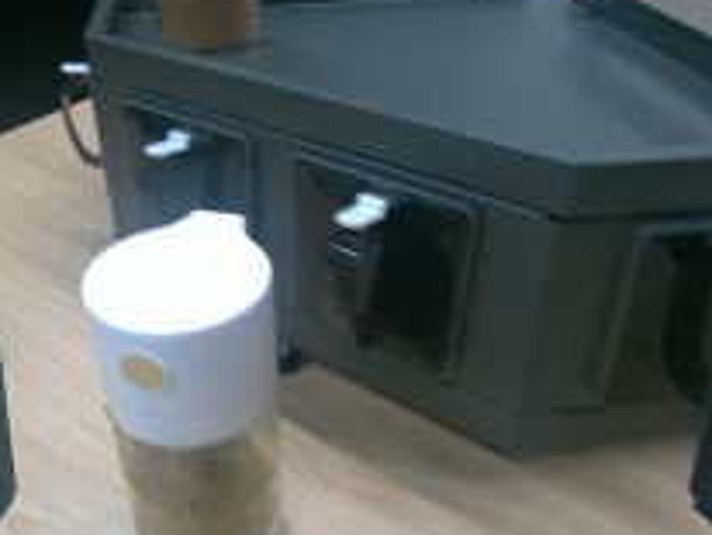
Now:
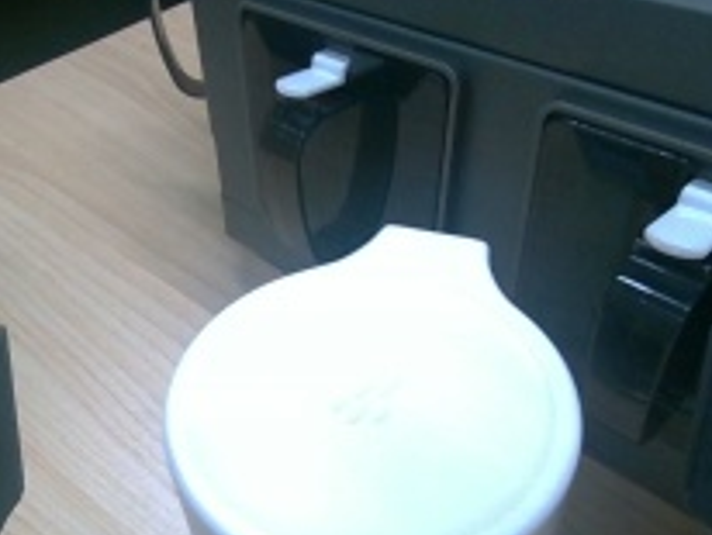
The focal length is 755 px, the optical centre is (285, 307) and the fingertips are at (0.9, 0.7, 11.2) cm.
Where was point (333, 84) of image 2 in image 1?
[181, 149]
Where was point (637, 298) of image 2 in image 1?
[338, 255]
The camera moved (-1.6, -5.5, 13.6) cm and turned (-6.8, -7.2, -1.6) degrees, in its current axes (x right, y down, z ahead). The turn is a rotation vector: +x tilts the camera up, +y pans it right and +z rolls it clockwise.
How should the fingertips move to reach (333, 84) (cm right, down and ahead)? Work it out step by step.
Same point in image 1: (181, 149)
Lens distortion: small
Without the rotation = (181, 149) rotated by (6.8, 7.2, 1.6) degrees = (281, 53)
Disparity in x = 281 - 333 = -52 px
Pixels from centre = 281 - 285 = -4 px
Depth = (focal length * move right - pixels from centre * move ahead) / disparity = (755 * (-1.6) - (-4) * 13.6) / (-52) = (-1208 - (-54.4)) / (-52) = -1153.6 / (-52) = 22.2 cm
Right of the camera = (x - centre x) * depth / focal length = (333 - 285) * 22.2 / 755 = 1.4 cm
Down from the camera = (y - centre y) * depth / focal length = (84 - 307) * 22.2 / 755 = -6.6 cm
From the fingertips = (right, down, depth) - fingertips = (1.4, -6.6, 22.2) - (0.9, 0.7, 11.2) = (0.5, -7.3, 11.0) cm
Between the fingers? no
